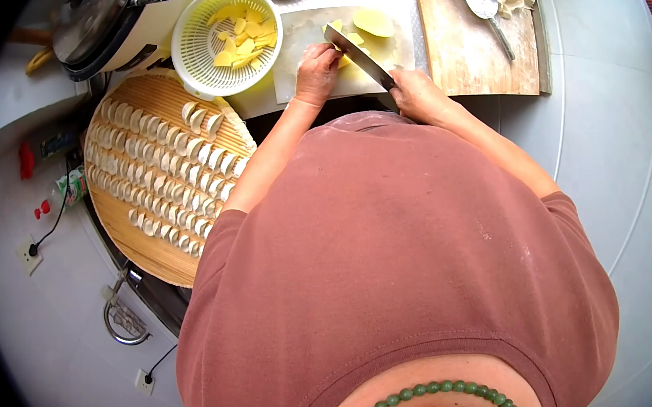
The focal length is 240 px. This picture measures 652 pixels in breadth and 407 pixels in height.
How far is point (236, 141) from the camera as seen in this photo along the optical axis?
1.531 feet

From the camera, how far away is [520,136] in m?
0.568

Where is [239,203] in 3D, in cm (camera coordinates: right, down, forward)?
(-11.8, 0.1, 31.7)

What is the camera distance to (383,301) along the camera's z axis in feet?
0.456

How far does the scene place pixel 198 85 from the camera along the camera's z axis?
14.70 inches

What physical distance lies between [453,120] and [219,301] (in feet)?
1.101

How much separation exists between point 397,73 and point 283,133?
0.196 m

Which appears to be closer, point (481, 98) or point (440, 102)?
point (440, 102)

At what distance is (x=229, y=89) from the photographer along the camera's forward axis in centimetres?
39.6

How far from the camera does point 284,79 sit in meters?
0.441

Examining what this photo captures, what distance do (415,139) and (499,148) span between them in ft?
0.510

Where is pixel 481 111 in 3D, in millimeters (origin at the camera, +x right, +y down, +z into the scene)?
(583, -350, 739)

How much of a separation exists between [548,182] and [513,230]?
201 millimetres

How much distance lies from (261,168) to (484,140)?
1.034ft

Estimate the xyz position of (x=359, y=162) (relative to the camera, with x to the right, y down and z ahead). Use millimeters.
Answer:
(29, -36, 212)

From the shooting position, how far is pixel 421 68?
429 millimetres

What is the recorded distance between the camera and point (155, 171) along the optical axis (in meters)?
0.491

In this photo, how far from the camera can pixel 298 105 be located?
1.270 feet

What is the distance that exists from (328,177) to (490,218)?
5.33 inches
